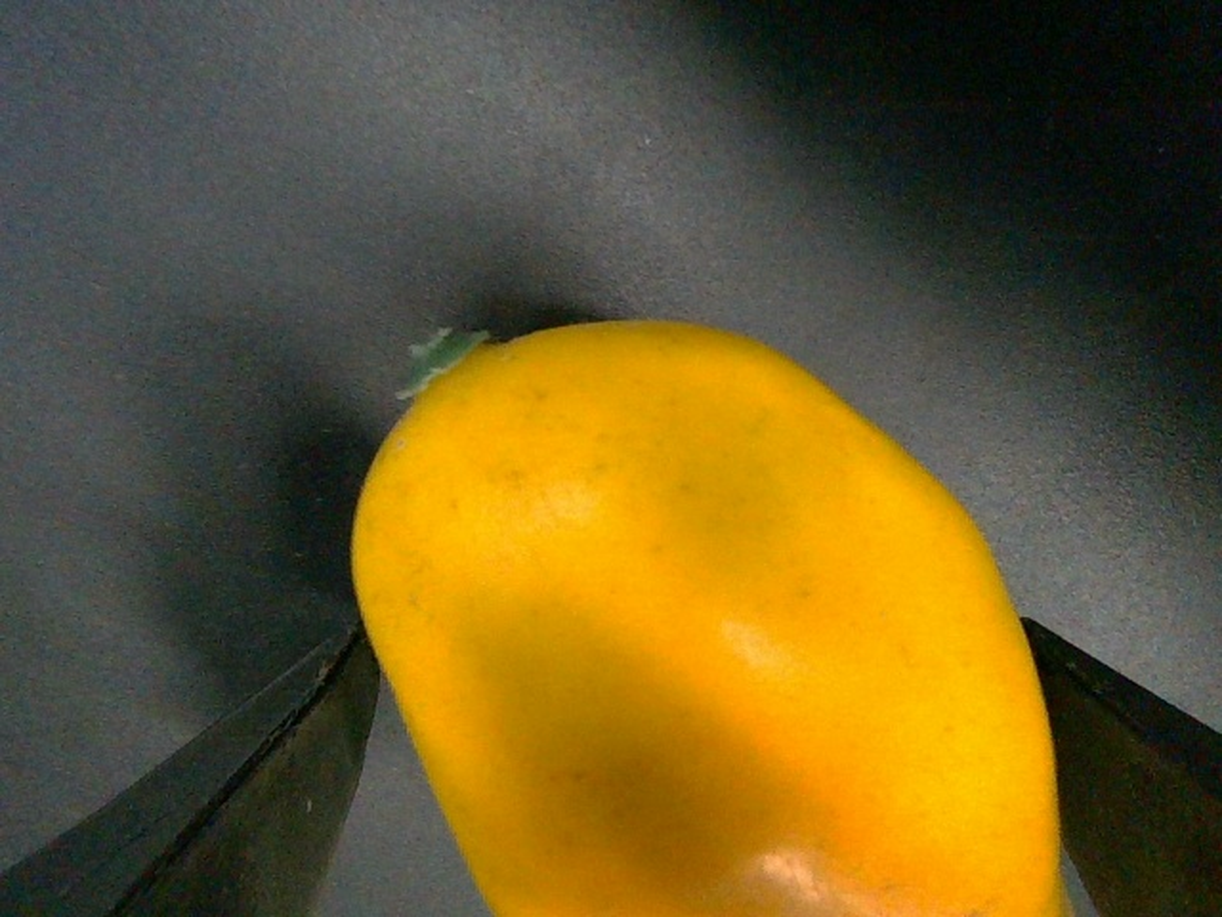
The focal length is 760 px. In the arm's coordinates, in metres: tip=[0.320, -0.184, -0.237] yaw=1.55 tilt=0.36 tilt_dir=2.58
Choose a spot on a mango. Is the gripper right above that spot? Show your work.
Mango: at (705, 631)
Going straight down, the gripper lands at: (671, 638)
Offset right in the image ≈ -0.006 m, ignoring height (the point only appears right of the landing spot because of the viewpoint)
Offset up in the image ≈ 0.016 m
Image right, in the arm's axes = (cos(yaw), sin(yaw)) = (cos(1.55), sin(1.55)) = (0.021, 1.000)
Image up, in the arm's axes = (-sin(yaw), cos(yaw)) = (-1.000, 0.021)
Move = offset right · image right + offset up · image up = -0.006 · (0.021, 1.000) + 0.016 · (-1.000, 0.021) = (-0.016, -0.006) m
New position = tip + move = (0.320, -0.184) + (-0.016, -0.006) = (0.304, -0.190) m
Distance to move = √((-0.016)² + (-0.006)²) = 0.017 m
Lined up (within 0.02 m)? 0.017 < 0.02, so yes
